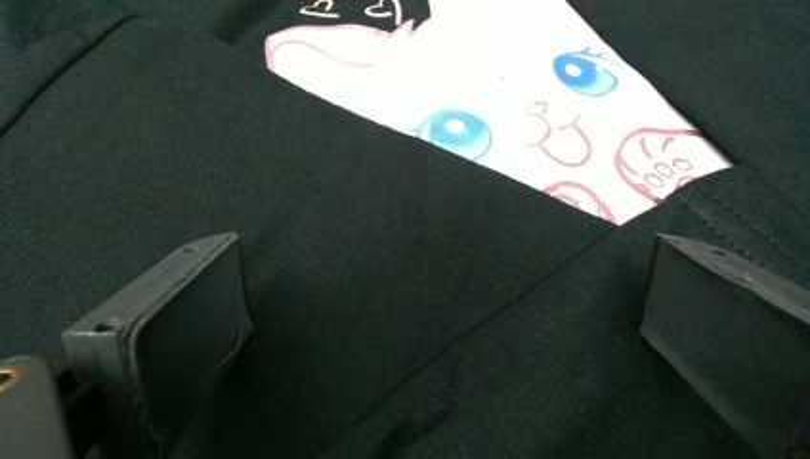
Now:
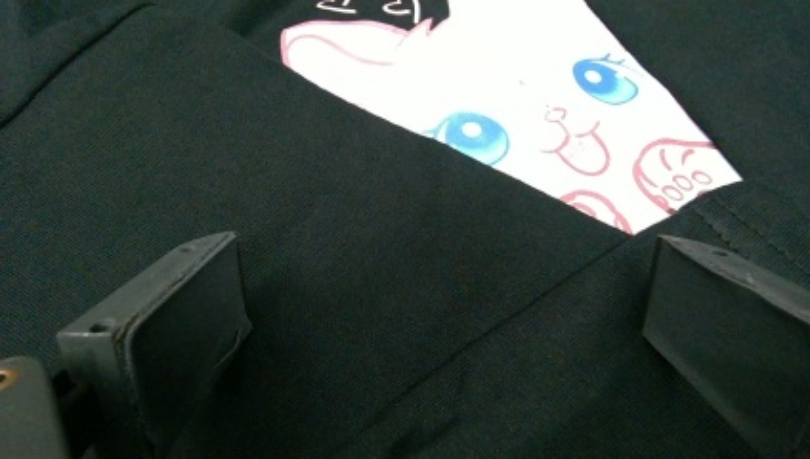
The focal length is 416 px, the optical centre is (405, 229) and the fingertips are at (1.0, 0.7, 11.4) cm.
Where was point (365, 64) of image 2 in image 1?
[349, 66]
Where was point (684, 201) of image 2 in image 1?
[665, 187]
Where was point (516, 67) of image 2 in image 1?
[497, 64]
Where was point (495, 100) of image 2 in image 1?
[477, 97]
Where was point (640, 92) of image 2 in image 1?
[620, 83]
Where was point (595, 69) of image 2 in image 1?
[574, 63]
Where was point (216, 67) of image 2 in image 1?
[204, 76]
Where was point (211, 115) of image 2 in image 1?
[200, 122]
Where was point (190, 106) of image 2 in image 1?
[179, 114]
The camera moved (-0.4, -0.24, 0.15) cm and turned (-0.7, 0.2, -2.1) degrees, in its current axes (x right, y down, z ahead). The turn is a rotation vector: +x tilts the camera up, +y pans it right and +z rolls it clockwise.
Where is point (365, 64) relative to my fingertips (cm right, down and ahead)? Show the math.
Match in image 1: (349, 66)
Lens distortion: small
With the camera's turn undone = (349, 66) rotated by (0.7, -0.2, 2.1) degrees = (353, 58)
Shift in x = 353 - 365 = -12 px
Pixels from centre = 353 - 405 = -52 px
Depth = (focal length · move right - pixels from centre · move ahead) / shift = (416 · (-0.4) - (-52) · 0.15) / (-12) = (-166.4 - (-7.8)) / (-12) = -158.6 / (-12) = 13.2 cm
Right of the camera = (x - centre x) · depth / focal length = (365 - 405) · 13.2 / 416 = -1.3 cm
Down from the camera = (y - centre y) · depth / focal length = (64 - 229) · 13.2 / 416 = -5.2 cm
From the fingertips = (right, down, depth) - fingertips = (-1.3, -5.2, 13.2) - (1.0, 0.7, 11.4) = (-2.3, -5.9, 1.8) cm
Would the fingertips close on that exact spot? no
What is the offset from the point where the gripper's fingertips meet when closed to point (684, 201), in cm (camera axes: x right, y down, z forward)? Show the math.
Match in image 1: (665, 187)
Lens distortion: small
With the camera's turn undone = (665, 187) rotated by (0.7, -0.2, 2.1) degrees = (665, 191)
Shift in x = 665 - 684 = -19 px
Pixels from centre = 665 - 405 = 260 px
Depth = (focal length · move right - pixels from centre · move ahead) / shift = (416 · (-0.4) - 260 · 0.15) / (-19) = (-166.4 - 39) / (-19) = -205.4 / (-19) = 10.8 cm
Right of the camera = (x - centre x) · depth / focal length = (684 - 405) · 10.8 / 416 = 7.2 cm
Down from the camera = (y - centre y) · depth / focal length = (201 - 229) · 10.8 / 416 = -0.7 cm
From the fingertips = (right, down, depth) - fingertips = (7.2, -0.7, 10.8) - (1.0, 0.7, 11.4) = (6.2, -1.4, -0.6) cm
Would the fingertips close on that exact spot? no
